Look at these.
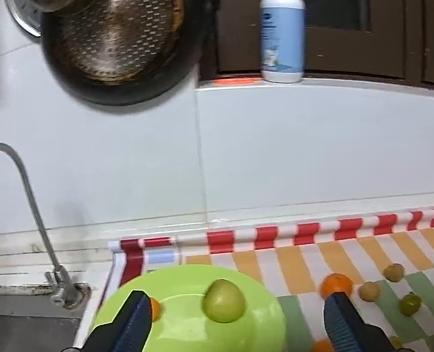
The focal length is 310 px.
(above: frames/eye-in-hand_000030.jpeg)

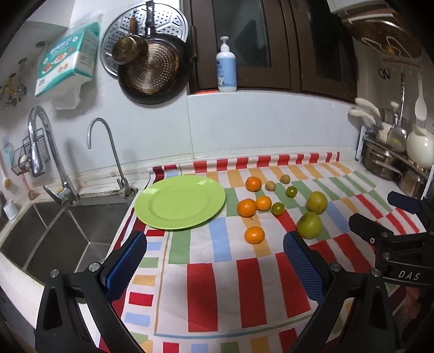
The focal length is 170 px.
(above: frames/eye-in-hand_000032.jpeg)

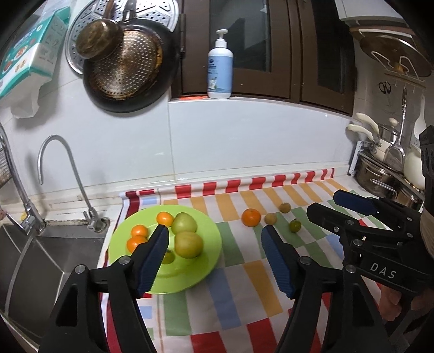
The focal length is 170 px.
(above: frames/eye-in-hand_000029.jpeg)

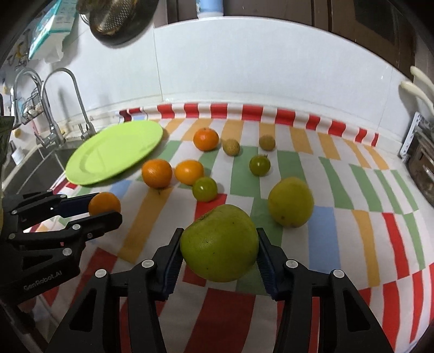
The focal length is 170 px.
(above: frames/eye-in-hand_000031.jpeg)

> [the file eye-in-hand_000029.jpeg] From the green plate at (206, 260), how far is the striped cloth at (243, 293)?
8.5 centimetres.
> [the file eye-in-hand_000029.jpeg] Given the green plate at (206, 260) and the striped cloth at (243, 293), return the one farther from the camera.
The green plate.
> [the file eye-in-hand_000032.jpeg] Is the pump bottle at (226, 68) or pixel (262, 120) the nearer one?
The pump bottle at (226, 68).
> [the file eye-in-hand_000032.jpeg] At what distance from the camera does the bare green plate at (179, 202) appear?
39.6 centimetres.
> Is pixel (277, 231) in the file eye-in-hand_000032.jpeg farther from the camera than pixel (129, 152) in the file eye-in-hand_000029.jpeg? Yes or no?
No.
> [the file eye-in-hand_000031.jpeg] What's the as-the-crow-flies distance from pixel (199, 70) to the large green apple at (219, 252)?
37.4 centimetres.
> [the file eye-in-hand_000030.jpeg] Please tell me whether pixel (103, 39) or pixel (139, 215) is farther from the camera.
Pixel (139, 215).
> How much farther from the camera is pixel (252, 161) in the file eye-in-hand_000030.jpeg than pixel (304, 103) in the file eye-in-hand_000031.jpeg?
12.8 centimetres.
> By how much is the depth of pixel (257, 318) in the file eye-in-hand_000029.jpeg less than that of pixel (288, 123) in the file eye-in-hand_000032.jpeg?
31.7 centimetres.
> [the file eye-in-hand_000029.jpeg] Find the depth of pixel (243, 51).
35.9 centimetres.
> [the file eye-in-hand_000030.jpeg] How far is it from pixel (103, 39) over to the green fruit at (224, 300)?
33.3 centimetres.
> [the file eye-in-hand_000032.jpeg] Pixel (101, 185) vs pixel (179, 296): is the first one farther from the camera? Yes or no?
Yes.
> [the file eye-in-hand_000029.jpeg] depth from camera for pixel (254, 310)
19.0 centimetres.
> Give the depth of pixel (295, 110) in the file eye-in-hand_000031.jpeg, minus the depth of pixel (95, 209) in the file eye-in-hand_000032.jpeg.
-12.2 centimetres.
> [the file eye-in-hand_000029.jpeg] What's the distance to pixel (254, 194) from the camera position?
45.5 centimetres.
